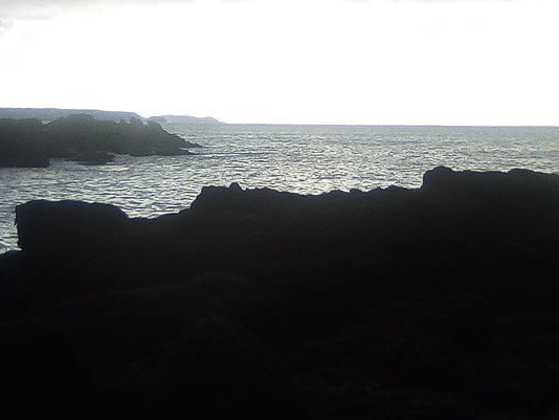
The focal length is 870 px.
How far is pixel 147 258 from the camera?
17.3 meters

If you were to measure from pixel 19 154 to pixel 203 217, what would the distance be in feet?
182

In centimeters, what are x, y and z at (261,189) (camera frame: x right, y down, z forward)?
(-49, -53, 2198)

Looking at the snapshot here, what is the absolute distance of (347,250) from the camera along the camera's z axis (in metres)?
15.9

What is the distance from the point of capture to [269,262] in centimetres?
1660

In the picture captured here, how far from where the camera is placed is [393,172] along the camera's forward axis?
243 ft

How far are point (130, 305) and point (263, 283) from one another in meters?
2.47

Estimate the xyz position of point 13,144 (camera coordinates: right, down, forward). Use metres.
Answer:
(-22.46, -5.52, 71.31)

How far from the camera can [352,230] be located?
17001mm

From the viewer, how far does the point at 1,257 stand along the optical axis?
18207mm

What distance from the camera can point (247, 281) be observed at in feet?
47.9

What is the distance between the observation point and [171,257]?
1751 cm

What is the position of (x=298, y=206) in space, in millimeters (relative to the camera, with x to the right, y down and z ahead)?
(409, -78, 19607)

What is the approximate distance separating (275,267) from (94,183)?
4236 cm

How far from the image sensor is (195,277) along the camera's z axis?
15.4m
